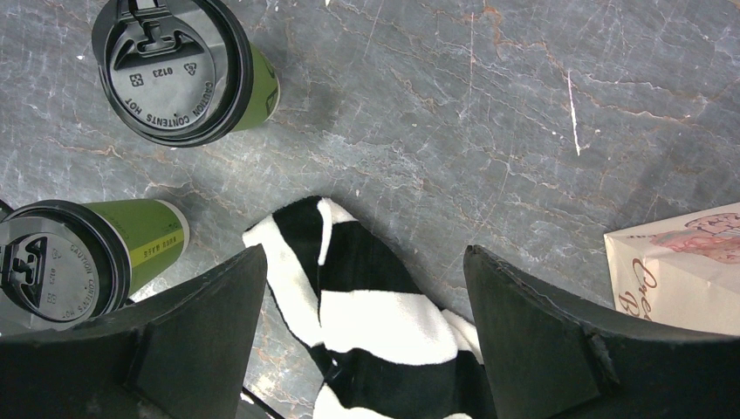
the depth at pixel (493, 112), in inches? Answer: Somewhere near 12.2 in.
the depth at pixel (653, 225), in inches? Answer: Somewhere near 12.1 in.
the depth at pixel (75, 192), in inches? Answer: Somewhere near 13.8 in.
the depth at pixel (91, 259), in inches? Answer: Somewhere near 9.0 in.
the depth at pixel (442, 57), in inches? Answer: Somewhere near 12.0 in.
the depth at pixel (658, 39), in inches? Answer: Somewhere near 11.4 in.
